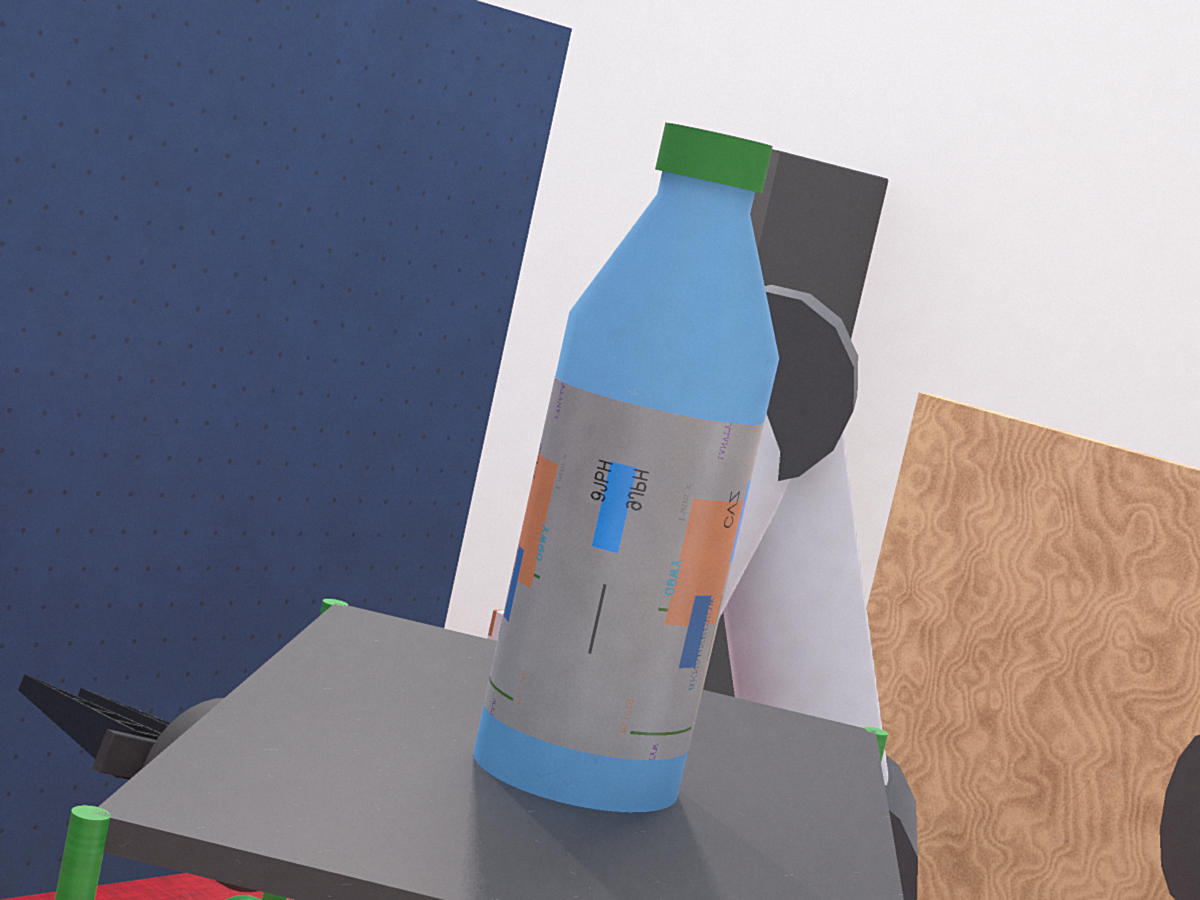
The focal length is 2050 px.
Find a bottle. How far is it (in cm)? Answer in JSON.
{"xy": [638, 495], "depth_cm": 54.0}
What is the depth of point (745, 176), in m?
0.545
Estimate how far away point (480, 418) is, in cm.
173.3
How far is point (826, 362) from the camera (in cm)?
90.0
